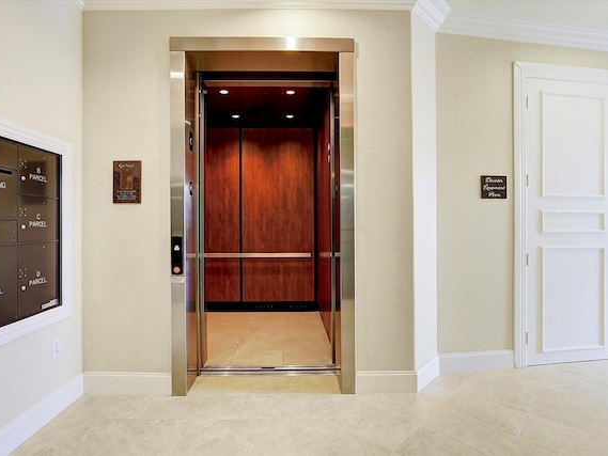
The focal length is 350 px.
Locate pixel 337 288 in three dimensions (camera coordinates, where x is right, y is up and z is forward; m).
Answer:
(0.27, -0.51, 2.88)

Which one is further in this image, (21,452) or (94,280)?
(94,280)

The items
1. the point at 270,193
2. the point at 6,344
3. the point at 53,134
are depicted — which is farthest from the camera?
the point at 270,193

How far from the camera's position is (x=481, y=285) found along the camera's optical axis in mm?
2810

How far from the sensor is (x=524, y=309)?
2.86m

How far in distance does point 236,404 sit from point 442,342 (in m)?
1.64

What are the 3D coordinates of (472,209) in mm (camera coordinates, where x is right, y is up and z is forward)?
(1345, 145, 2791)

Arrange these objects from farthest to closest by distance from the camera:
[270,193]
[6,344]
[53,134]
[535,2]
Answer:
[270,193] → [535,2] → [53,134] → [6,344]

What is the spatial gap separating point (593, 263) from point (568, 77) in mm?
1590

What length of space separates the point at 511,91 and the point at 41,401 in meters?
3.95

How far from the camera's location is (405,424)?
6.80 ft

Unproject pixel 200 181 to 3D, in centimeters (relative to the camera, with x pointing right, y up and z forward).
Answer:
(-83, 38, 276)

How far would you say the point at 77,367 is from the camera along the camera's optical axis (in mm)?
2345

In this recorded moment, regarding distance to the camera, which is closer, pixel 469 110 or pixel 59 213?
pixel 59 213

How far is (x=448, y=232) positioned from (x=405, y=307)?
74 cm

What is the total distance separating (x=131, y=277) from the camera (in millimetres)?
2401

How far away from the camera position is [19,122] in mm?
1868

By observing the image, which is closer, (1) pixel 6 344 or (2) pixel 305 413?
(1) pixel 6 344

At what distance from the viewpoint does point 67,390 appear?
223cm

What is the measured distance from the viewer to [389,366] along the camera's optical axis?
2.45 m

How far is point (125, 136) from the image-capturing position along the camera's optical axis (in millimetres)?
2393

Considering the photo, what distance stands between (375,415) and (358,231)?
1.18 metres

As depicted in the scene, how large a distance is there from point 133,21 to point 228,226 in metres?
2.66
